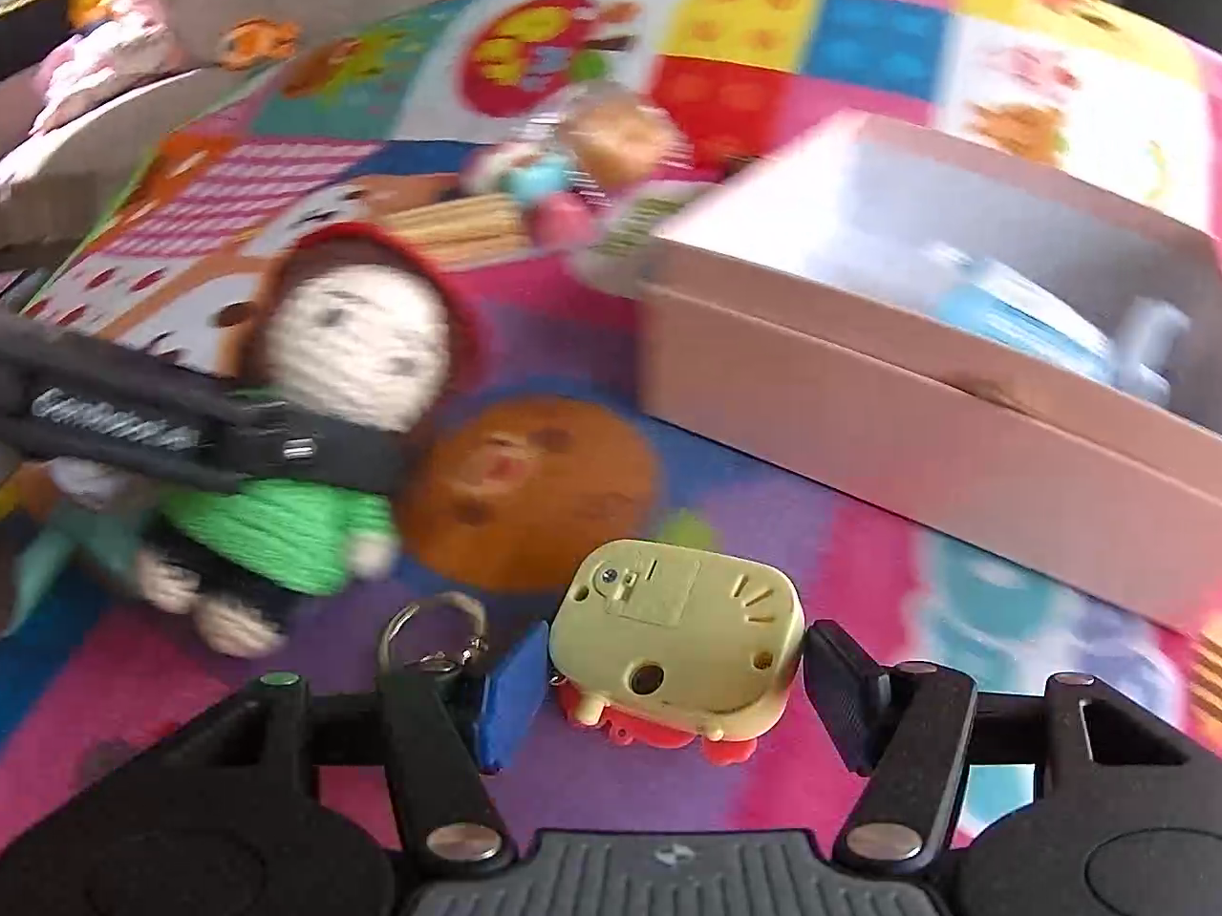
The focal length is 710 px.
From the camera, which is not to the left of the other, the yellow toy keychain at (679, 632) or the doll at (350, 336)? the yellow toy keychain
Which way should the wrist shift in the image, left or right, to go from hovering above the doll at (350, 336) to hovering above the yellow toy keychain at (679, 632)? right
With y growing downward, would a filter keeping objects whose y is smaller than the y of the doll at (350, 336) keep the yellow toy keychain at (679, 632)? no
